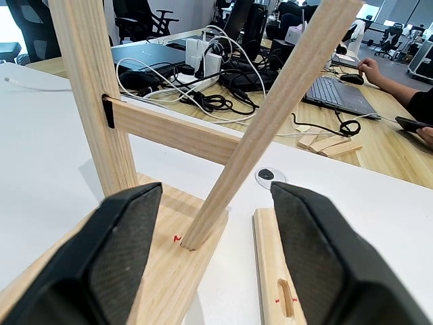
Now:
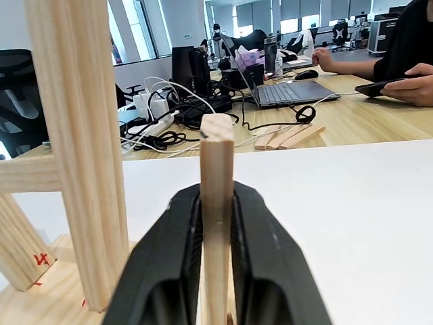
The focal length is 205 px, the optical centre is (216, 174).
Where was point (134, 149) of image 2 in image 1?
[180, 100]
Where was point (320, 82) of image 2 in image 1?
[363, 93]
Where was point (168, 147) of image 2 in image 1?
[214, 111]
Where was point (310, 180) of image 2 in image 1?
[344, 195]
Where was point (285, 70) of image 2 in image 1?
[333, 62]
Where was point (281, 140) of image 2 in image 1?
[323, 146]
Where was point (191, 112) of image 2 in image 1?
[238, 79]
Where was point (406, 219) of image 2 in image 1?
[409, 252]
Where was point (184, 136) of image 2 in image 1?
[231, 105]
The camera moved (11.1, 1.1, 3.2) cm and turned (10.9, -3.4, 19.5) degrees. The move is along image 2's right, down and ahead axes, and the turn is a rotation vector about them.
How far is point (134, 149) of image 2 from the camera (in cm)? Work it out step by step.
In image 1: (180, 100)
Lens distortion: small
Corrected for the turn = (180, 100) rotated by (-10.9, 3.4, -19.5) degrees = (178, 155)
Parallax in x = 178 - 134 = 44 px
Pixels from centre = 178 - 216 = -38 px
Depth = (focal length * move right - pixels from centre * move ahead) / parallax = (205 * 11.1 - (-38) * 3.2) / 44 = (2275.5 - (-121.6)) / 44 = 2397.1 / 44 = 54.5 cm
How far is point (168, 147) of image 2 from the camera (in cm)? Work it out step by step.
In image 1: (214, 111)
Lens distortion: small
Corrected for the turn = (214, 111) rotated by (-10.9, 3.4, -19.5) degrees = (212, 153)
Parallax in x = 212 - 168 = 44 px
Pixels from centre = 212 - 216 = -4 px
Depth = (focal length * move right - pixels from centre * move ahead) / parallax = (205 * 11.1 - (-4) * 3.2) / 44 = (2275.5 - (-12.8)) / 44 = 2288.3 / 44 = 52.0 cm
